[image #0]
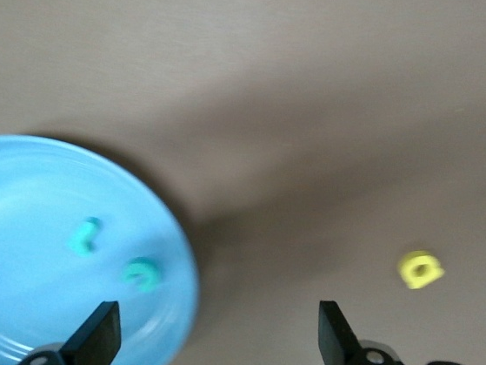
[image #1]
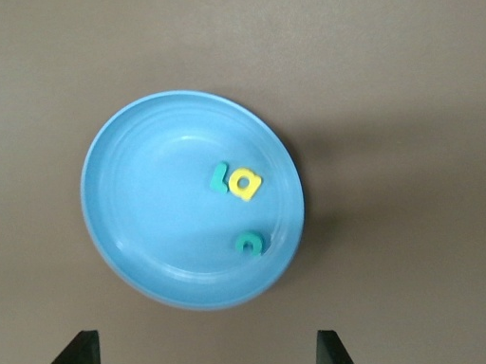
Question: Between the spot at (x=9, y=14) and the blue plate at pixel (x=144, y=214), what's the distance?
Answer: 20.9 cm

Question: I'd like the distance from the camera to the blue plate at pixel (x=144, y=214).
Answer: 34.1 cm

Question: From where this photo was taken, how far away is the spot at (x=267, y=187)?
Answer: 31.5 cm

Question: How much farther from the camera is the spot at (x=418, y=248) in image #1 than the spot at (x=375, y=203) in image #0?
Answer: 8.5 cm

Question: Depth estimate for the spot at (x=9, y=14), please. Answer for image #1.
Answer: 31.6 cm

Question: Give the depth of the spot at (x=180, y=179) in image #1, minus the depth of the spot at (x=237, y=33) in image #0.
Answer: 12.7 cm

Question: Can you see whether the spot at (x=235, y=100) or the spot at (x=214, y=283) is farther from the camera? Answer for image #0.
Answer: the spot at (x=214, y=283)

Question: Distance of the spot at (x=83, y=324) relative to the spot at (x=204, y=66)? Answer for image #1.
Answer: 30.9 cm

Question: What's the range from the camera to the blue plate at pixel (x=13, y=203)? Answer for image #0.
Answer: 21.8 cm

